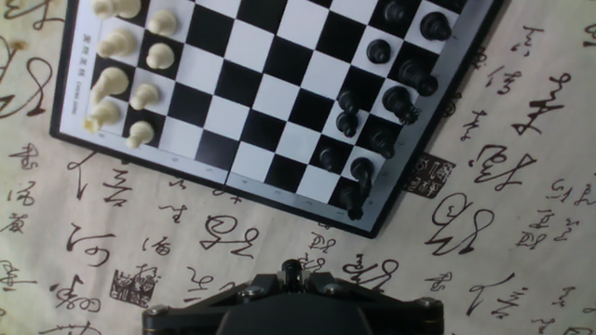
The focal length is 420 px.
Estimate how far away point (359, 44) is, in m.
0.235
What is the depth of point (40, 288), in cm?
32.1
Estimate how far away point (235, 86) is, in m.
0.245
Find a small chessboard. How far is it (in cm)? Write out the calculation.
Position in the image: (264, 93)
Endpoints: (52, 118), (437, 118)
Size in the image = 437 - 52 = 385 px
Physical size ≈ 23.1 cm
Distance from the camera = focal length · physical size / size in the image = 420 · 23.1 / 385 = 25.2 cm
